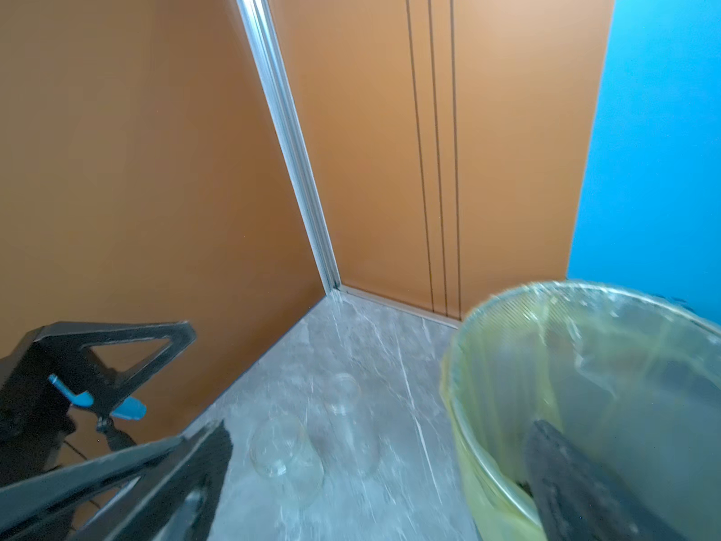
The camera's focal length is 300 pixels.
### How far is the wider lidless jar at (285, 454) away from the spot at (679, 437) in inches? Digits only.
20.0

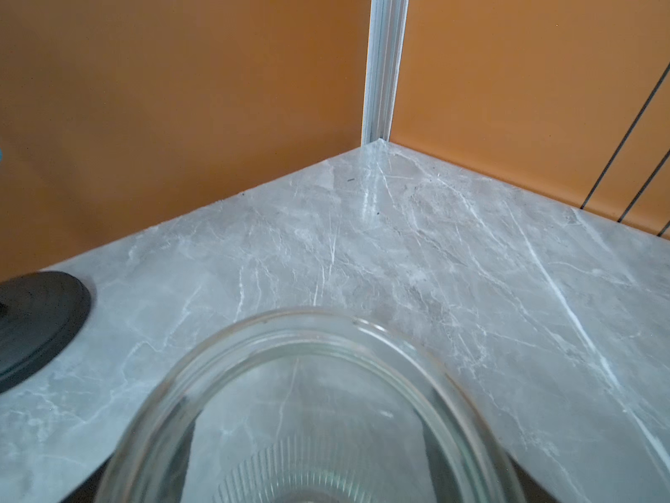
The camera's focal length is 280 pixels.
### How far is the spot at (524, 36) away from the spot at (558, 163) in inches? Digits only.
6.2

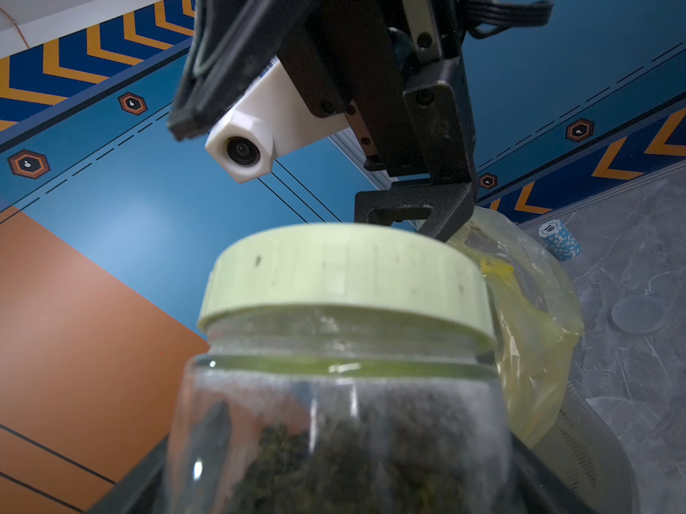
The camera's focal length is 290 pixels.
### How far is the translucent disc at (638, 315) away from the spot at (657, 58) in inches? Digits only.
15.6

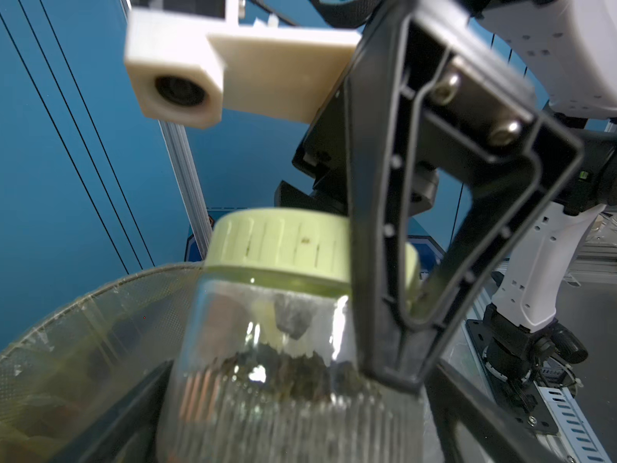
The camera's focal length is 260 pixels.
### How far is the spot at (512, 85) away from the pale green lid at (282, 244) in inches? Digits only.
2.7

